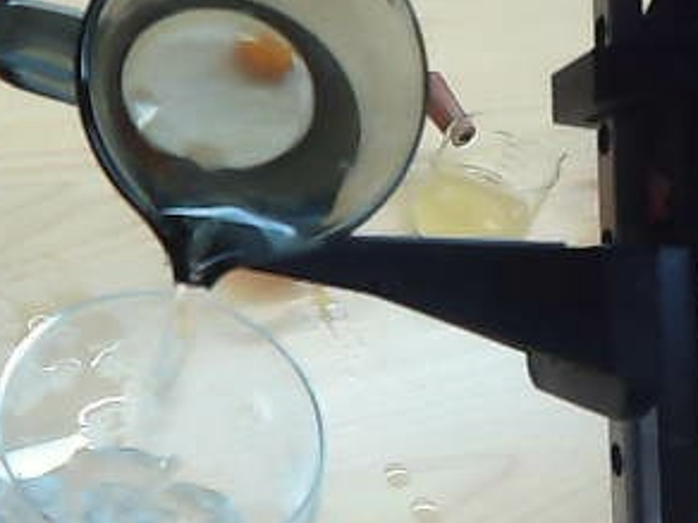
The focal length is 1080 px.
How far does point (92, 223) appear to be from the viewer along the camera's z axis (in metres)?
0.511

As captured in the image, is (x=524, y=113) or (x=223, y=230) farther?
(x=524, y=113)

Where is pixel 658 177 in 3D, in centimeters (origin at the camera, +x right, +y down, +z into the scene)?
(5.6, -1.5, 20.3)

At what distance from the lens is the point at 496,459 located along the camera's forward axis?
48.2cm

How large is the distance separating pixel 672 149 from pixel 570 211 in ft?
1.397

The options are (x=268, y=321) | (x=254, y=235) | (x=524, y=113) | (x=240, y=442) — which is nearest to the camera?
(x=254, y=235)

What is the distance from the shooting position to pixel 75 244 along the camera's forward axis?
498mm

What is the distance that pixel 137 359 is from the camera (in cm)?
45.5

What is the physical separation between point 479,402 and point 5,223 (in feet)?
0.768

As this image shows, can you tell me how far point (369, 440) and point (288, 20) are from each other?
299 mm

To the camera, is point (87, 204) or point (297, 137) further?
point (87, 204)

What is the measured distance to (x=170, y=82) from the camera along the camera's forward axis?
196 mm

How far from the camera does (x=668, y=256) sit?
0.193 m

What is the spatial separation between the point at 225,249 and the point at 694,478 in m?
0.093

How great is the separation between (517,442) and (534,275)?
0.316 meters

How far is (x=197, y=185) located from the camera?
0.197 m

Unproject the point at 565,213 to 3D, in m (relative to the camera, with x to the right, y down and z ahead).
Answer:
(0.120, -0.027, 0.619)

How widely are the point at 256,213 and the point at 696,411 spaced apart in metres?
0.085

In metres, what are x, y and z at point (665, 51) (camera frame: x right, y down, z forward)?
(0.056, -0.037, 0.198)

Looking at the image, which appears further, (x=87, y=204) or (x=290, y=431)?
(x=87, y=204)

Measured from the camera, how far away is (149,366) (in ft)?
1.491

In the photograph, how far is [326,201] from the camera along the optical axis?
0.194m

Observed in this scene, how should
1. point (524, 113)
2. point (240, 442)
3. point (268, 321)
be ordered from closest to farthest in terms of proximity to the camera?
1. point (240, 442)
2. point (268, 321)
3. point (524, 113)
